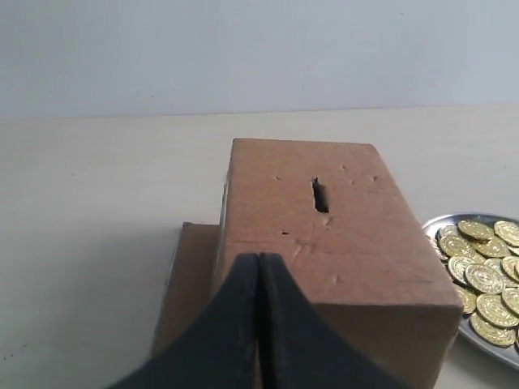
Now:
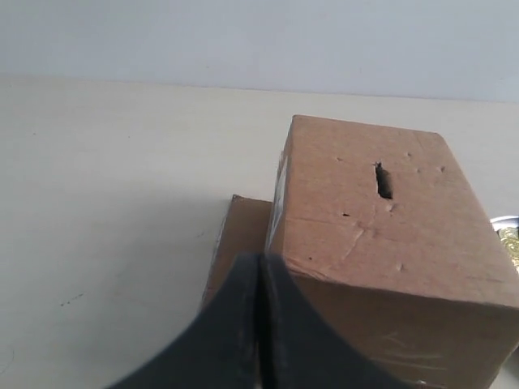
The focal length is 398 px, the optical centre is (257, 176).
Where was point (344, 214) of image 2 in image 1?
[283, 232]
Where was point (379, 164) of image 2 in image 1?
[315, 179]
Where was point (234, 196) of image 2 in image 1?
[185, 223]
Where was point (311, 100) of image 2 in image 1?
[258, 120]
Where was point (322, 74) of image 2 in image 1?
[266, 94]
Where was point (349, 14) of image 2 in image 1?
[284, 36]
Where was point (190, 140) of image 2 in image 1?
[138, 171]
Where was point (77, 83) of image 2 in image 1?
[16, 123]
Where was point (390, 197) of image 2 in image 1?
[326, 211]
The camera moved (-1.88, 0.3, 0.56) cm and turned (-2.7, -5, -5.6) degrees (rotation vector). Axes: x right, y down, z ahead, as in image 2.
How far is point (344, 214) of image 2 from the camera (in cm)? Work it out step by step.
Match in image 1: (283, 232)
Lens distortion: small
Corrected for the turn = (283, 232) rotated by (2.7, 5, 5.6) degrees = (313, 217)
Shift in x = 313 - 344 = -31 px
Pixels from centre = 313 - 257 = 56 px
Depth = (focal length × move right - pixels from centre × move ahead) / shift = (398 × (-1.88) - 56 × 0.56) / (-31) = (-748.24 - 31.36) / (-31) = -779.6 / (-31) = 25.1 cm
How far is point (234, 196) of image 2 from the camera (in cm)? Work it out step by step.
Match in image 1: (185, 223)
Lens distortion: small
Corrected for the turn = (185, 223) rotated by (2.7, 5, 5.6) degrees = (217, 198)
Shift in x = 217 - 234 = -17 px
Pixels from centre = 217 - 257 = -40 px
Depth = (focal length × move right - pixels from centre × move ahead) / shift = (398 × (-1.88) - (-40) × 0.56) / (-17) = (-748.24 - (-22.4)) / (-17) = -725.84 / (-17) = 42.7 cm
